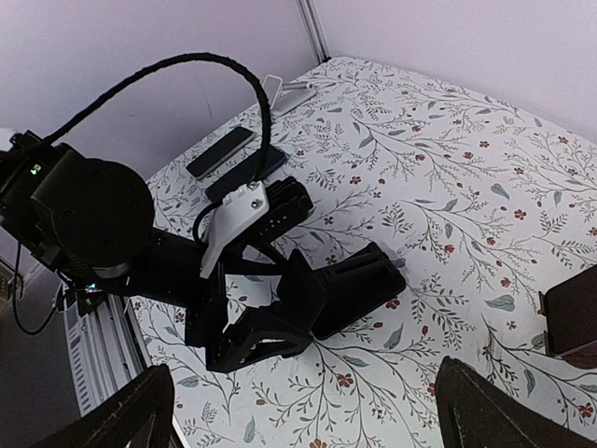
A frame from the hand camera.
The camera's distance to the point at (437, 98) comes out to 528 millimetres.
Given the point at (381, 92) and the point at (457, 177), the farther one from the lens is the point at (381, 92).
Seen from the camera, the point at (374, 331) lies at a depth of 309 millimetres.
A string stretched from the point at (381, 92) to the point at (42, 335) would measure 835 millimetres.
The point at (478, 89) appears at a camera distance of 511 millimetres.
